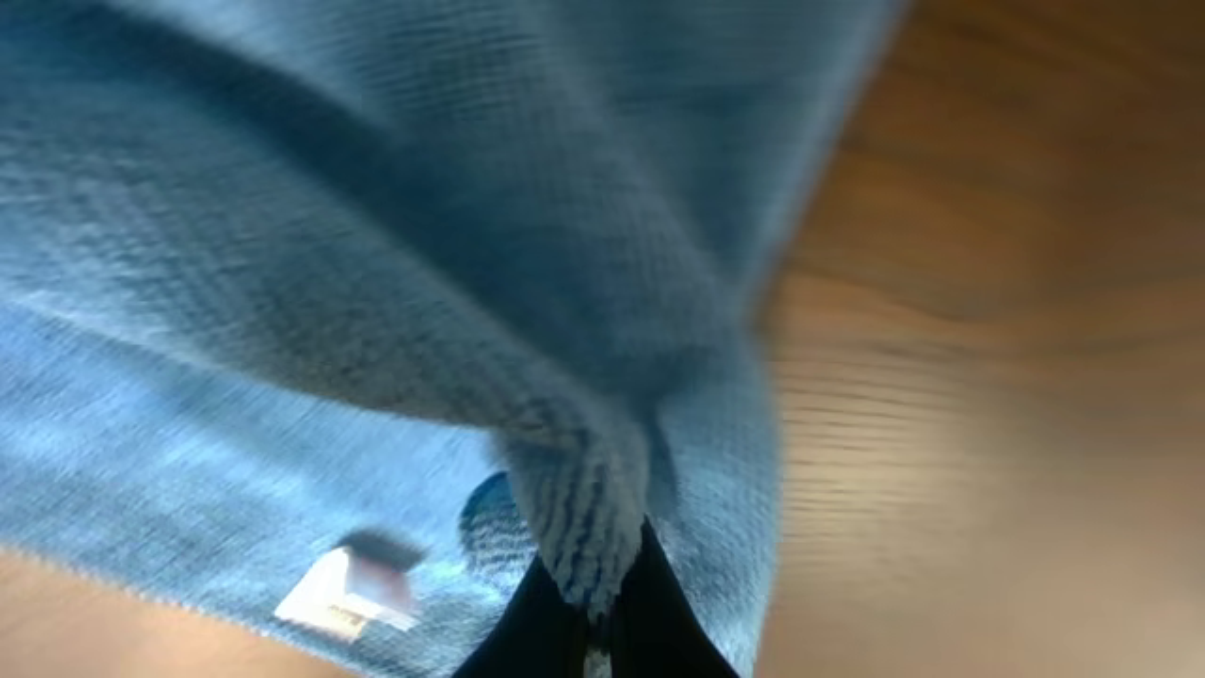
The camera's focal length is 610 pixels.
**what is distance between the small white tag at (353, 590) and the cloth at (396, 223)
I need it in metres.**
I get 0.089m.

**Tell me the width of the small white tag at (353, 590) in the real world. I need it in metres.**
roughly 0.028m

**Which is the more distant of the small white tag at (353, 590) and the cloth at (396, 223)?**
The small white tag, by depth.

